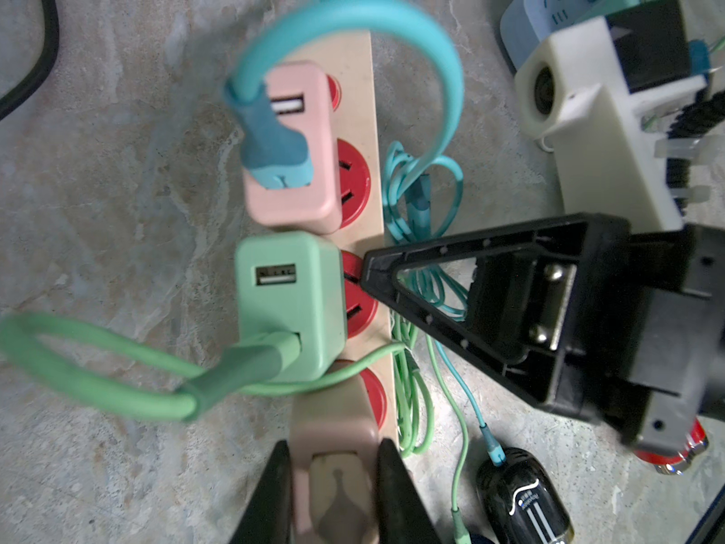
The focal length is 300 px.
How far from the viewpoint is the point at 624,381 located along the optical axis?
0.11 m

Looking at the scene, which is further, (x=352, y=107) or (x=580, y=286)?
(x=352, y=107)

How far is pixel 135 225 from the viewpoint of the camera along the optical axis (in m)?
0.19

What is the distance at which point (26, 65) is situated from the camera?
17.8 cm

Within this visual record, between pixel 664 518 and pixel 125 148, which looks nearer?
pixel 125 148

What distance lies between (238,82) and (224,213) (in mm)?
177

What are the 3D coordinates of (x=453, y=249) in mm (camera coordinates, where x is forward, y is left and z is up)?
(131, -37, 9)

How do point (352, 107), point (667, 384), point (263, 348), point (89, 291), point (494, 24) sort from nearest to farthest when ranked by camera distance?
1. point (263, 348)
2. point (667, 384)
3. point (352, 107)
4. point (89, 291)
5. point (494, 24)

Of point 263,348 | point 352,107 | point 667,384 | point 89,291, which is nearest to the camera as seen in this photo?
point 263,348

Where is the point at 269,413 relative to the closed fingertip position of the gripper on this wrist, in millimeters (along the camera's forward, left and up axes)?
(113, 57, -41)

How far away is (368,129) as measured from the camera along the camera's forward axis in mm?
139

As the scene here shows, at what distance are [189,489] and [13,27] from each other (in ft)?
1.00

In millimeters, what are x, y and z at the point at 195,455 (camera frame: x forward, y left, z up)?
(192, 112, -115)

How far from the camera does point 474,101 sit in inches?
10.64

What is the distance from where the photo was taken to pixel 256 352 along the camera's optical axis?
0.07 meters

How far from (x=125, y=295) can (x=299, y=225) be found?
0.540 feet

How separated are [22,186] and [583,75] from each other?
304mm

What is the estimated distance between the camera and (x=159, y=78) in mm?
200

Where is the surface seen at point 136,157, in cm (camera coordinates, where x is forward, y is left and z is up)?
(19.3, 15.3, 7.3)

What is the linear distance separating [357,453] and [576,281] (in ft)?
0.30

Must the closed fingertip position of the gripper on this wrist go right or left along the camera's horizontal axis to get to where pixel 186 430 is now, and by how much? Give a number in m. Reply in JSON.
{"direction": "left", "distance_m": 0.109}

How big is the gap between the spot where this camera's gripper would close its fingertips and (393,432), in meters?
0.05

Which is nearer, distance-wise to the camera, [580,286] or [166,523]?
[580,286]

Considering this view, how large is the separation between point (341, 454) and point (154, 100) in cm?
23.9

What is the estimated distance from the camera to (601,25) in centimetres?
12.8

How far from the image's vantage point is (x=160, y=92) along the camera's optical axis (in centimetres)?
19.9

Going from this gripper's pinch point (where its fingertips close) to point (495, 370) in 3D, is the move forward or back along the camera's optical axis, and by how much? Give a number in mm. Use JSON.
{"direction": "forward", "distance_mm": 27}
